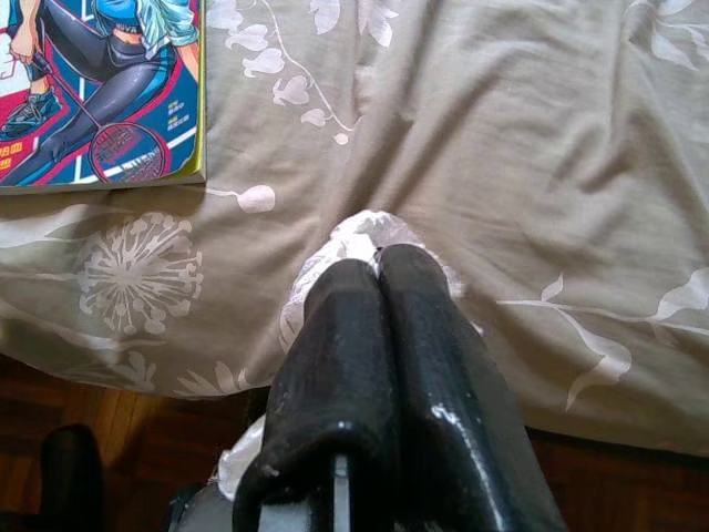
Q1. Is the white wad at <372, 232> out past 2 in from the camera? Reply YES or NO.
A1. YES.

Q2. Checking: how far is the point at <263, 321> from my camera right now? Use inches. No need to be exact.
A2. 12

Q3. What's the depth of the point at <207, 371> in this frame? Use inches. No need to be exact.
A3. 12

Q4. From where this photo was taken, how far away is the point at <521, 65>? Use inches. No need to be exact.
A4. 12

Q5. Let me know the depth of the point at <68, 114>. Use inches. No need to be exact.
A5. 11

